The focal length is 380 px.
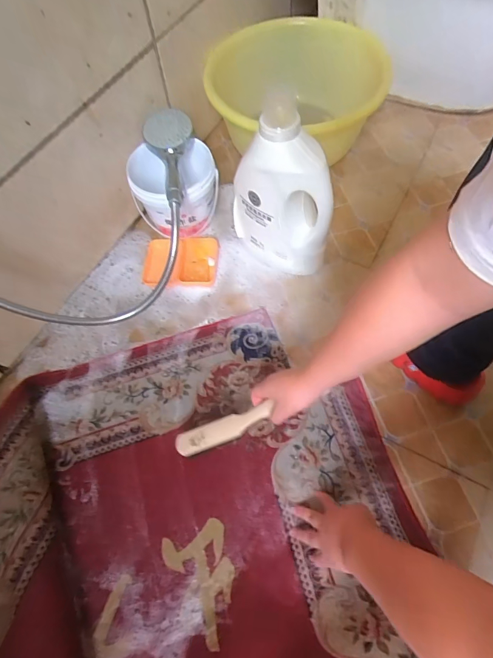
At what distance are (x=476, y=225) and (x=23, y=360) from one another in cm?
71.9

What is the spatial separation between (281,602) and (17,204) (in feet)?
2.203

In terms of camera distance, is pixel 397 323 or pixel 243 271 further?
pixel 243 271

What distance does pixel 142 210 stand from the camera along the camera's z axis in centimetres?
77.5

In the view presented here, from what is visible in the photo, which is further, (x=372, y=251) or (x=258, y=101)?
(x=258, y=101)

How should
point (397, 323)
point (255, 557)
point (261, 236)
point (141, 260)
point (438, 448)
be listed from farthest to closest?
point (141, 260), point (261, 236), point (438, 448), point (255, 557), point (397, 323)

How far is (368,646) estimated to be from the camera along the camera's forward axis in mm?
439

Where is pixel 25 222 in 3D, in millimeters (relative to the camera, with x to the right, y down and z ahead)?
(-350, -169, 606)

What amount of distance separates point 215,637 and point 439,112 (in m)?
1.097

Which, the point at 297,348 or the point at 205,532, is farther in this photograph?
the point at 297,348

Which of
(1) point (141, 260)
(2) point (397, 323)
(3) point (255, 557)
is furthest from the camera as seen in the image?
(1) point (141, 260)

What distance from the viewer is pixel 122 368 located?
2.243 ft

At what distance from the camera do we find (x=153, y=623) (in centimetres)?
51.5

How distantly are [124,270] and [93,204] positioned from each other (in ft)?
0.443

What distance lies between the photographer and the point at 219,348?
690mm

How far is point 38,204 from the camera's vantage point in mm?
611

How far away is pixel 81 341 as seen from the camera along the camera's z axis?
27.94 inches

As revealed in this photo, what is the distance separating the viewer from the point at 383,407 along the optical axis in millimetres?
627

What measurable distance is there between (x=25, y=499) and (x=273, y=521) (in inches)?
13.88

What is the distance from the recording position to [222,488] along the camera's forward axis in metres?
0.587

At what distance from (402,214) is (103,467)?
29.13 inches

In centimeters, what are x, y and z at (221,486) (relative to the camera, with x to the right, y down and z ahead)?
(-3.8, 24.2, 58.8)

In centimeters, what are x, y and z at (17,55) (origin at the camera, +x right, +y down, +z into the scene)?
(-29.0, -34.6, 48.5)
